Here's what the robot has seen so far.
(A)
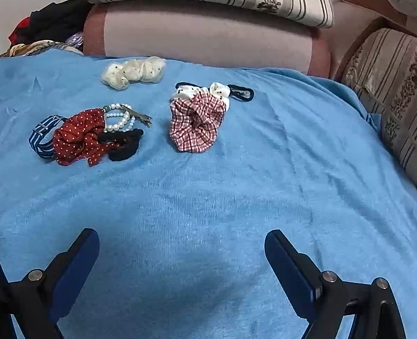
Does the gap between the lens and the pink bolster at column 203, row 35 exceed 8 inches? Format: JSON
{"result": true}
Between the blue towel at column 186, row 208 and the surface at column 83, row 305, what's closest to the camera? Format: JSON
{"result": "surface at column 83, row 305"}
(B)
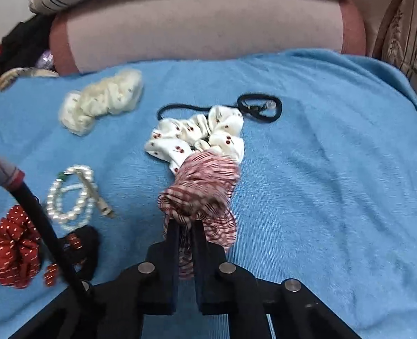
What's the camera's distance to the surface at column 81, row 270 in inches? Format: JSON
{"result_in": 5.3}
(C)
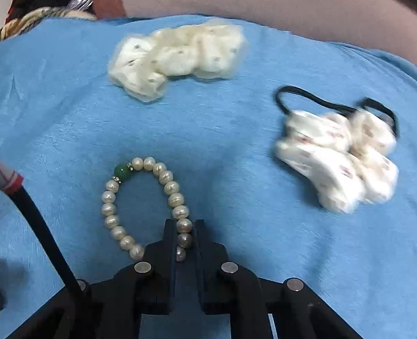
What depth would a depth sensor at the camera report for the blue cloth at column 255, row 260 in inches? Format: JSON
{"result_in": 4.6}
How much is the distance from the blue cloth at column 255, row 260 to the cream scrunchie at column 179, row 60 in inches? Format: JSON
{"result_in": 6.4}
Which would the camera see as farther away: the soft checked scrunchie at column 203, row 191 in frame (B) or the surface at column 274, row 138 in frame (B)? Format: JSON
{"result": "surface at column 274, row 138 in frame (B)"}
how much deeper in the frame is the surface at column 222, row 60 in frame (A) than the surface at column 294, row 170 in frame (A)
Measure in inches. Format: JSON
{"result_in": 10.5}
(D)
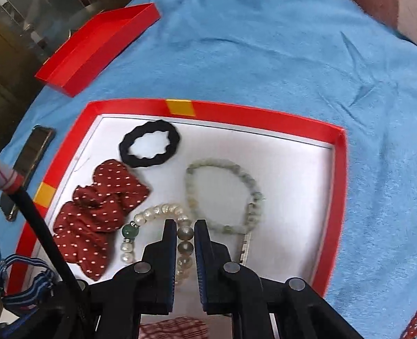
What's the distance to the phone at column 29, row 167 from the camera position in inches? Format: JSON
{"result_in": 9.1}
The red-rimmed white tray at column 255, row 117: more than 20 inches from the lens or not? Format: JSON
{"result": false}
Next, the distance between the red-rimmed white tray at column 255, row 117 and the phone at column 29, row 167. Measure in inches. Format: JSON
{"result_in": 12.1}
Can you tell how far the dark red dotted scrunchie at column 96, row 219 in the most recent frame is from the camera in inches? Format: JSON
{"result_in": 5.4}
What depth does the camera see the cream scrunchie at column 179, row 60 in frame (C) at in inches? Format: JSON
{"result_in": 6.4}
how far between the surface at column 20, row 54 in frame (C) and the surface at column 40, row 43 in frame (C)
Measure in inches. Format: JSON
{"result_in": 2.0}
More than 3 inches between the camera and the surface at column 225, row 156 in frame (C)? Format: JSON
{"result": true}
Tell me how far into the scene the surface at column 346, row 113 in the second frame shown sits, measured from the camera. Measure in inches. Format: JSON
{"result_in": 9.6}
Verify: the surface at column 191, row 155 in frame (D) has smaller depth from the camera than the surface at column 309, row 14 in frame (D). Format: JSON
{"result": true}
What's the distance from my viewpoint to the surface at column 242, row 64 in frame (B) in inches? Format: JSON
{"result_in": 13.6}
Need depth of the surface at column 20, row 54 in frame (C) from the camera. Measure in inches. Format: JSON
{"result_in": 9.4}
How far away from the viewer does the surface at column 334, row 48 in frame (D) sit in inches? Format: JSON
{"result_in": 7.6}
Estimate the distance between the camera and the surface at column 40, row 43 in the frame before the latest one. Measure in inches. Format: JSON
{"result_in": 9.8}
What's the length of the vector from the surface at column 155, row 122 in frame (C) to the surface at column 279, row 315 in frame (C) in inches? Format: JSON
{"result_in": 6.0}
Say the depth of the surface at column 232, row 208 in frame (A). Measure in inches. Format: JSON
{"result_in": 9.1}
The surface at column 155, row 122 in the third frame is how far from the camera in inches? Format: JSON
{"result_in": 6.4}
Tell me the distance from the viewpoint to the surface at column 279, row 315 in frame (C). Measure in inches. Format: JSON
{"result_in": 2.6}
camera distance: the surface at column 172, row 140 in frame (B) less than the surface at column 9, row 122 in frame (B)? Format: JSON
{"result": true}
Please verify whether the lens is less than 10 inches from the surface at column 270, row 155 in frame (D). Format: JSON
{"result": true}
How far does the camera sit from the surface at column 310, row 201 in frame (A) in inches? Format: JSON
{"result_in": 9.8}
